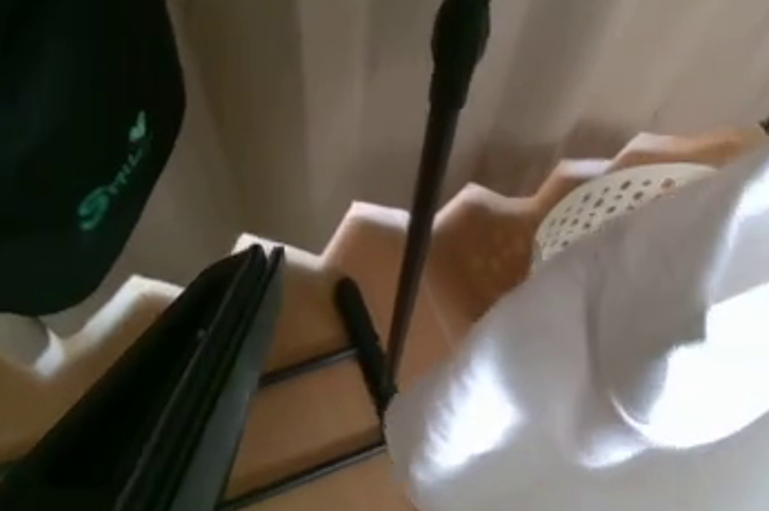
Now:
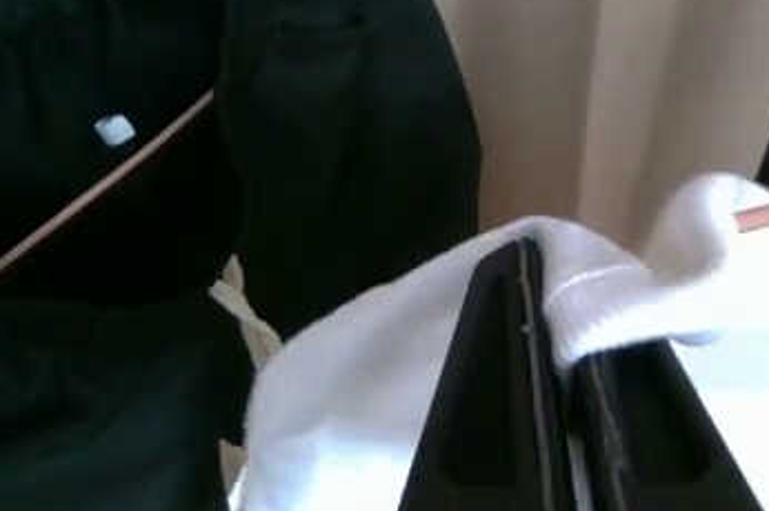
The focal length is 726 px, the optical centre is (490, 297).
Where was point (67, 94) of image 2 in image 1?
out of view
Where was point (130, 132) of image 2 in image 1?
out of view
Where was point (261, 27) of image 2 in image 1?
out of view
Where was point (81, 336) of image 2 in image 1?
out of view
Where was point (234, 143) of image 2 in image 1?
out of view
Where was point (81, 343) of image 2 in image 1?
out of view
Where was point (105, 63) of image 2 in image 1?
out of view
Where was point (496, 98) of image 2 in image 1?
out of view
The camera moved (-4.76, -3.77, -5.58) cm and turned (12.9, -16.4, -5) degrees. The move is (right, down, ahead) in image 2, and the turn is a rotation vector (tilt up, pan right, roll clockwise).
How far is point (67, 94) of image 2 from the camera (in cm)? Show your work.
Match in image 1: out of view, so can't triangulate
Estimated depth ≈ 31.1 cm
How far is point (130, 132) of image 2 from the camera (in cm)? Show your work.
Match in image 1: out of view, so can't triangulate
Estimated depth ≈ 33.5 cm
